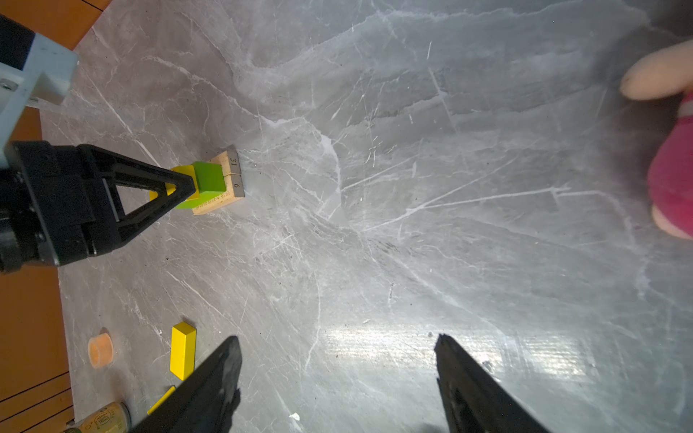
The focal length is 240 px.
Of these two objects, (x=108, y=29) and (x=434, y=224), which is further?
(x=108, y=29)

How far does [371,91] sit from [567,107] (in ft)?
0.428

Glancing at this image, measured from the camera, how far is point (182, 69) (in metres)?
0.318

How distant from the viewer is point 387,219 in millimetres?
202

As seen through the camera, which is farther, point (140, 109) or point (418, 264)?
point (140, 109)

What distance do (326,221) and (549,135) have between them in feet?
0.562

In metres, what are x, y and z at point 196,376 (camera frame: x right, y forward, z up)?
(-0.042, 0.072, -0.046)

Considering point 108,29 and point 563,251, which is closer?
point 563,251

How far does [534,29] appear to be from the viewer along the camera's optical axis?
155 mm

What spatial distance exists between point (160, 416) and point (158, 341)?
40.5cm

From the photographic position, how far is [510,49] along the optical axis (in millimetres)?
161

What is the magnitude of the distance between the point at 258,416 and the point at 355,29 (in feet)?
1.273

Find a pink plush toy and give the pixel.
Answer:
(671, 150)

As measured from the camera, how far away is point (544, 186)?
6.11 inches

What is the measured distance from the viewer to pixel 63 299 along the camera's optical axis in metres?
0.538

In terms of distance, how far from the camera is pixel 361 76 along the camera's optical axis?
0.683ft

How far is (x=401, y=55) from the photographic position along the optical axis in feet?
0.632

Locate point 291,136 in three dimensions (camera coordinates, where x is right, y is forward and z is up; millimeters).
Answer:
(-48, 244, 68)
